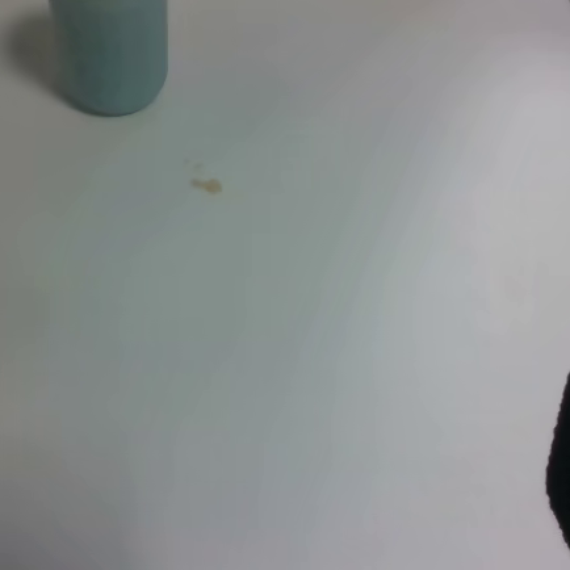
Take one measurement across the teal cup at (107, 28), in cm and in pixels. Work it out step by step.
True size ≈ 6.4 cm
Endpoints: (54, 28), (167, 28)
Size in pixels = 167 - 54 = 113 px
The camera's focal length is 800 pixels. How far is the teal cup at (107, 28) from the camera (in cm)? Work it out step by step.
Depth = focal length × true size / size in pixels = 800 × 6.4 / 113 = 45.3 cm
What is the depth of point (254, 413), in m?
0.376
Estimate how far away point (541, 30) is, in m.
0.569
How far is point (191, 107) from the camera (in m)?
0.504
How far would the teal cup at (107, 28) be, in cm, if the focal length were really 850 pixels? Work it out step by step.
Depth = focal length × true size / size in pixels = 850 × 6.4 / 113 = 48.1 cm
